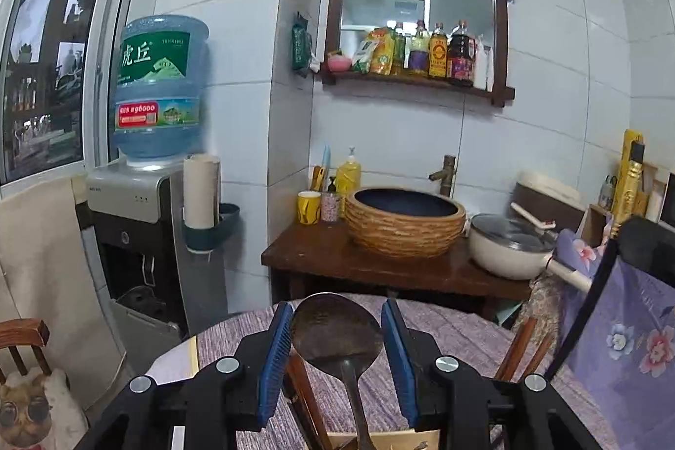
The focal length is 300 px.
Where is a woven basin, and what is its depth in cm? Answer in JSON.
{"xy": [391, 221], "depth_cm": 77.4}
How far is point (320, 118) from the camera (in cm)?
113.0
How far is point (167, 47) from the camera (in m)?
0.538
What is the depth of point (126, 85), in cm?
54.4
